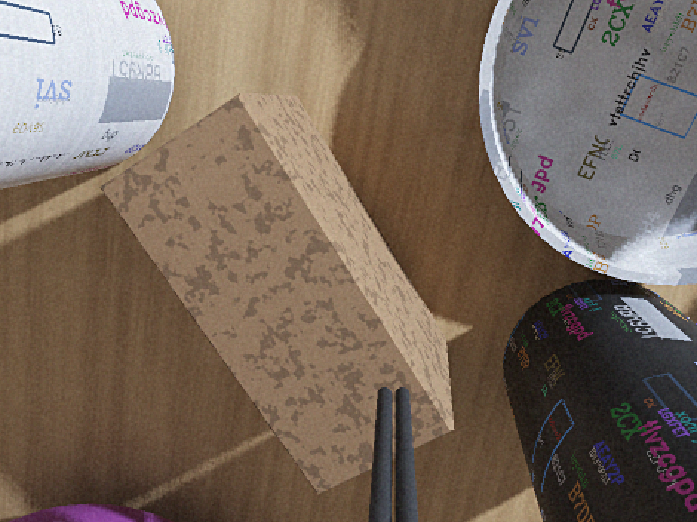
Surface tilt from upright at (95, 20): 0°
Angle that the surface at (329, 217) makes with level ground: 90°
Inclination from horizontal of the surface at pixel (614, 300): 90°
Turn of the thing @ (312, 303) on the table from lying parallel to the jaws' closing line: 59°
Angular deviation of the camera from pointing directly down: 19°
